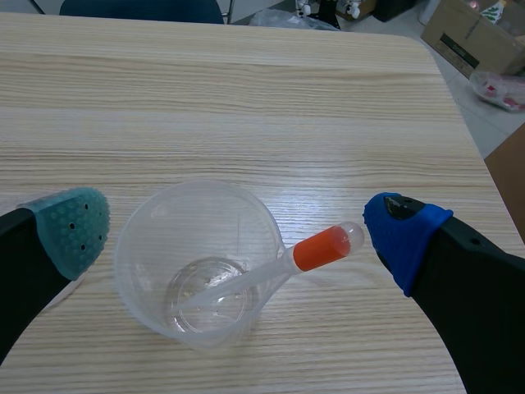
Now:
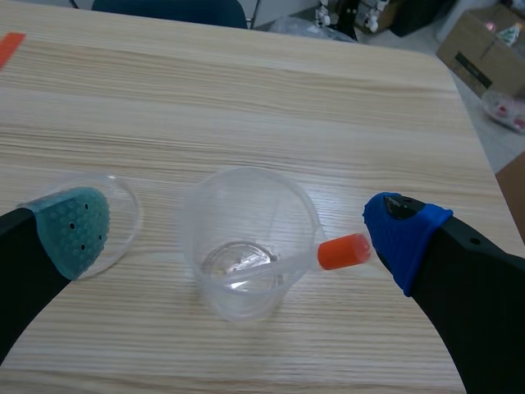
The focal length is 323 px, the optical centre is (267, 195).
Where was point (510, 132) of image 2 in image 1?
[501, 111]
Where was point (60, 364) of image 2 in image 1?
out of view
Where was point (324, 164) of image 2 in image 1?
[300, 164]
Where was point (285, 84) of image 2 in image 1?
[254, 79]
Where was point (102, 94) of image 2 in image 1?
[54, 105]
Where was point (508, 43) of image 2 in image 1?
[492, 21]
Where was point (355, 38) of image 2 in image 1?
[338, 27]
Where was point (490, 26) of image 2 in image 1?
[473, 5]
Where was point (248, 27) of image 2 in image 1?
[225, 22]
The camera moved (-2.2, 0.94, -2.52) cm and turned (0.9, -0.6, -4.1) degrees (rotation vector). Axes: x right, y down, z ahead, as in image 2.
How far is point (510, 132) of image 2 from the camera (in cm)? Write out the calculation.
Same point in image 1: (501, 111)
Lens distortion: small
Corrected for the turn = (501, 111) rotated by (-0.9, 0.6, 4.1) degrees = (511, 133)
Disparity in x = 511 - 510 = 1 px, too small to triangulate
Depth by eye: about 170.9 cm
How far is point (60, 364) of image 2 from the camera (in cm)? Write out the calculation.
Same point in image 1: out of view, so can't triangulate
Depth by eye: about 20.7 cm
